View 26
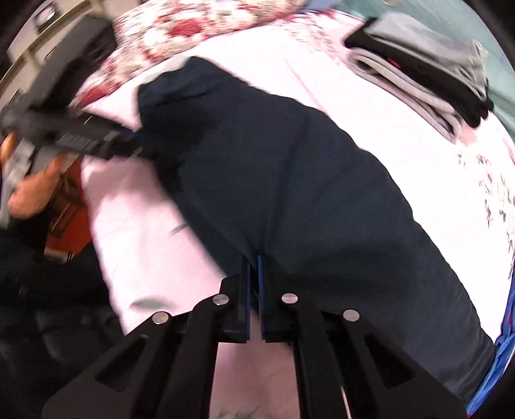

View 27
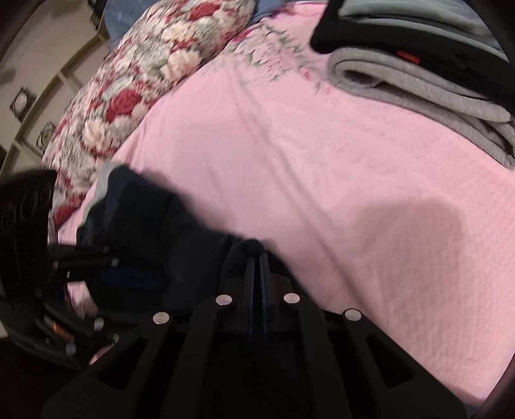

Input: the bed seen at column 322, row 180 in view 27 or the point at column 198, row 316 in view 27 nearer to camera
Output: point at column 198, row 316 in view 27
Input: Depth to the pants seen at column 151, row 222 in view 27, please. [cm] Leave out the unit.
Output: 15.8
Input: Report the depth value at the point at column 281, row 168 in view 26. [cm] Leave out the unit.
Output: 16.3
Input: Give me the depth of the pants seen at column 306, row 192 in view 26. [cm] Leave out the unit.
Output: 15.3
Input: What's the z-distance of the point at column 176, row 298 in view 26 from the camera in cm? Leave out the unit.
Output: 13.4
